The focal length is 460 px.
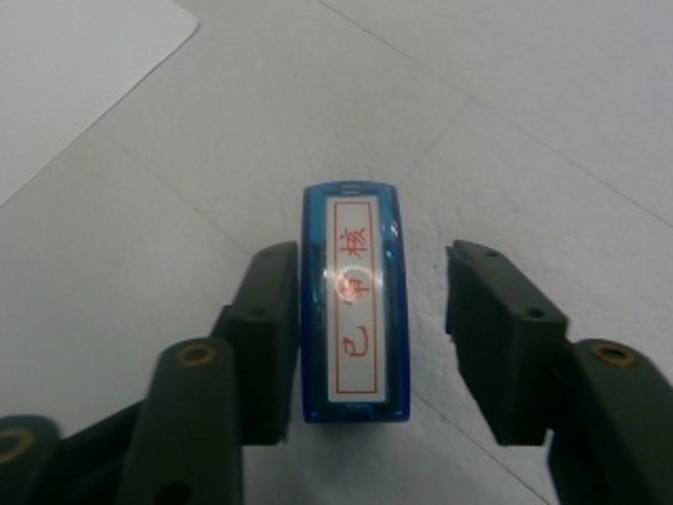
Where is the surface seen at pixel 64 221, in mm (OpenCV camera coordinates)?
(-91, -10, 152)

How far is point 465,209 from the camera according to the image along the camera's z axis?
0.487 ft

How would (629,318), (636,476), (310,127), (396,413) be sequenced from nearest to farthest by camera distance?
1. (636,476)
2. (396,413)
3. (629,318)
4. (310,127)

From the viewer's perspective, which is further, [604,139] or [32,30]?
[32,30]

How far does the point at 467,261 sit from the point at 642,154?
0.104 m

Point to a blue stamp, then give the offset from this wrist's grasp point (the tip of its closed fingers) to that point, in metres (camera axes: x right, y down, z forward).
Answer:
(354,306), offset (-0.005, 0.003, -0.031)

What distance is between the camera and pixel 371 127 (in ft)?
0.519

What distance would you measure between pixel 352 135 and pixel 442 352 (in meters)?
0.078

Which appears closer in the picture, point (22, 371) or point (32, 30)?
point (22, 371)

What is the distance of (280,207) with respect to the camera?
0.151 m

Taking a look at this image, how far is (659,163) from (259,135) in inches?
5.30

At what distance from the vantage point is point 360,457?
12.8 centimetres

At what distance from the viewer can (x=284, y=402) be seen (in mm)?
76

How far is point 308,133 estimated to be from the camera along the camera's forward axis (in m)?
0.158

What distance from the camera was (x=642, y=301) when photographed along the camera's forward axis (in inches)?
5.45

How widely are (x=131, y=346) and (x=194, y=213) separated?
0.046 meters

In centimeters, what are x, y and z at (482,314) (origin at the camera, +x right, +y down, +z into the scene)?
(2.6, 1.1, 8.2)

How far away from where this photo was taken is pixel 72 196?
154 millimetres
